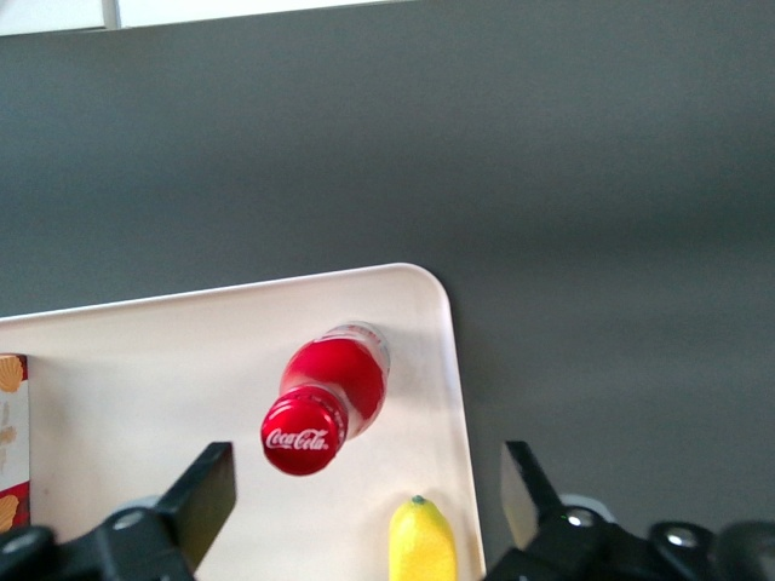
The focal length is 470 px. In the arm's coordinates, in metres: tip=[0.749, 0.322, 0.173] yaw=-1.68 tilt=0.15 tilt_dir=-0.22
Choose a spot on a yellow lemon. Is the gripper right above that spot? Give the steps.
Yellow lemon: at (420, 542)
Going straight down, the gripper lands at: (369, 417)
Offset right in the picture ≈ 0.027 m
Offset up in the picture ≈ -0.106 m
Picture right, in the arm's axes = (cos(yaw), sin(yaw)) = (cos(-1.68), sin(-1.68)) = (-0.109, -0.994)
Picture up, in the arm's axes = (-sin(yaw), cos(yaw)) = (0.994, -0.109)
Move = offset right · picture right + offset up · picture up = 0.027 · (-0.109, -0.994) + (-0.106) · (0.994, -0.109) = (-0.108, -0.015) m
New position = tip + move = (0.749, 0.322) + (-0.108, -0.015) = (0.641, 0.307) m
Distance to move = √((-0.108)² + (-0.015)²) = 0.109 m
Lined up (within 0.02 m)? 0.109 ≥ 0.02, so no
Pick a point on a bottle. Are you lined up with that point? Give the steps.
Bottle: at (325, 407)
Going straight down, the gripper lands at: (369, 417)
Offset right in the picture ≈ -0.013 m
Offset up in the picture ≈ 0.015 m
Picture right, in the arm's axes = (cos(yaw), sin(yaw)) = (cos(-1.68), sin(-1.68)) = (-0.109, -0.994)
Picture up, in the arm's axes = (-sin(yaw), cos(yaw)) = (0.994, -0.109)
Move = offset right · picture right + offset up · picture up = -0.013 · (-0.109, -0.994) + 0.015 · (0.994, -0.109) = (0.016, 0.011) m
New position = tip + move = (0.749, 0.322) + (0.016, 0.011) = (0.765, 0.333) m
Distance to move = √(0.016² + 0.011²) = 0.019 m
Lined up (within 0.02 m)? 0.019 < 0.02, so yes
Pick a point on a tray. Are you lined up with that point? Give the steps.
Tray: at (147, 364)
Going straight down, the gripper lands at: (369, 417)
Offset right in the picture ≈ -0.167 m
Offset up in the picture ≈ 0.007 m
Picture right, in the arm's axes = (cos(yaw), sin(yaw)) = (cos(-1.68), sin(-1.68)) = (-0.109, -0.994)
Picture up, in the arm's axes = (-sin(yaw), cos(yaw)) = (0.994, -0.109)
Move = offset right · picture right + offset up · picture up = -0.167 · (-0.109, -0.994) + 0.007 · (0.994, -0.109) = (0.025, 0.165) m
New position = tip + move = (0.749, 0.322) + (0.025, 0.165) = (0.774, 0.487) m
Distance to move = √(0.025² + 0.165²) = 0.167 m
Lined up (within 0.02 m)? 0.167 ≥ 0.02, so no
